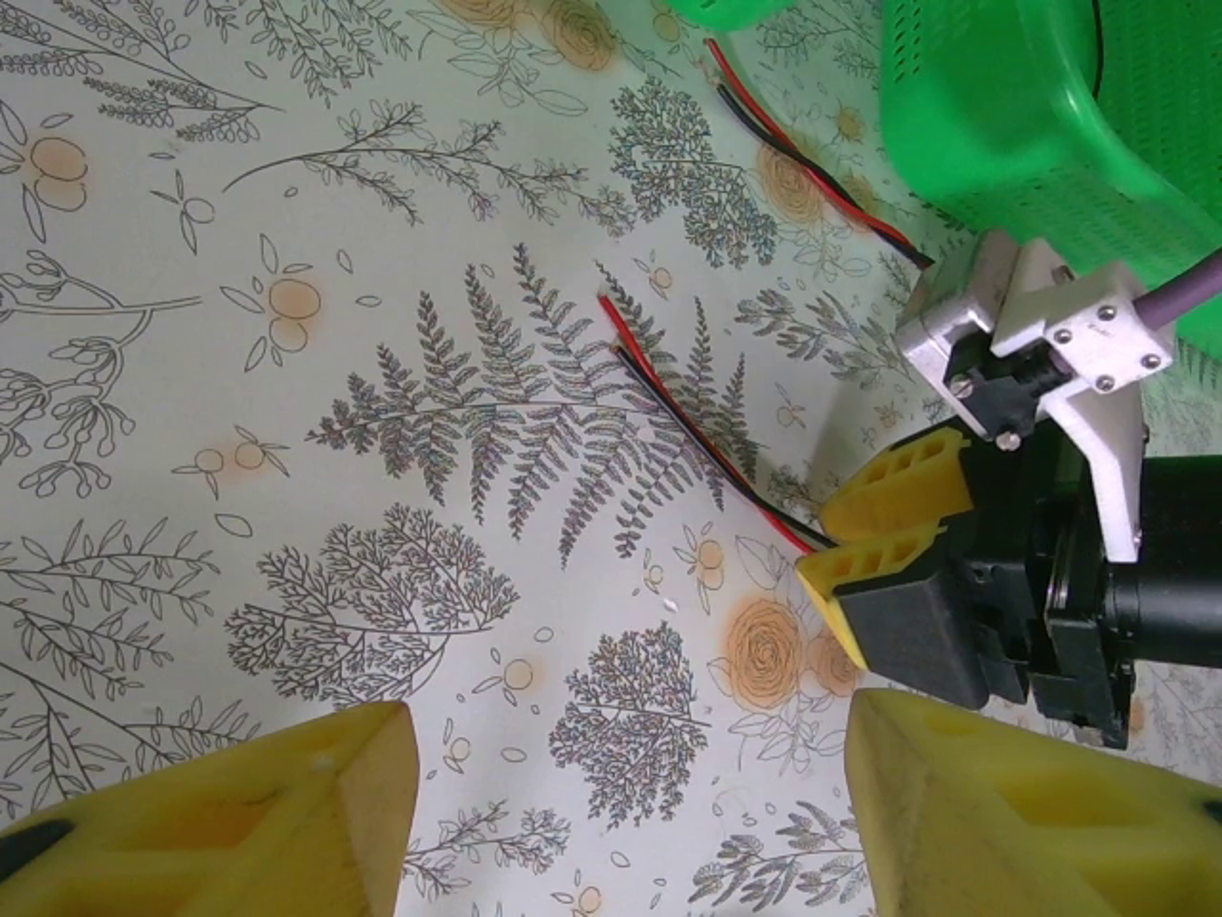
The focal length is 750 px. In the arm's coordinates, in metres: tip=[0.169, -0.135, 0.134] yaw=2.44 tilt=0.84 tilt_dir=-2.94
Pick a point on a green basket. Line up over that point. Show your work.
Green basket: at (993, 115)
Spot straight below the gripper: (361, 659)
Error right in the image ~ 0.212 m
Error up in the image ~ 0.197 m
Image right, in the arm's axes = (cos(yaw), sin(yaw)) = (cos(2.44), sin(2.44)) = (-0.764, 0.645)
Image up, in the arm's axes = (-sin(yaw), cos(yaw)) = (-0.645, -0.764)
Move = error right * image right + error up * image up = 0.212 * (-0.764, 0.645) + 0.197 * (-0.645, -0.764) = (-0.289, -0.014) m
New position = tip + move = (0.169, -0.135) + (-0.289, -0.014) = (-0.120, -0.149) m
Length of the move = sqrt((-0.289)**2 + (-0.014)**2) = 0.289 m
Lined up before the move (within 0.02 m)? 0.289 >= 0.02, so no
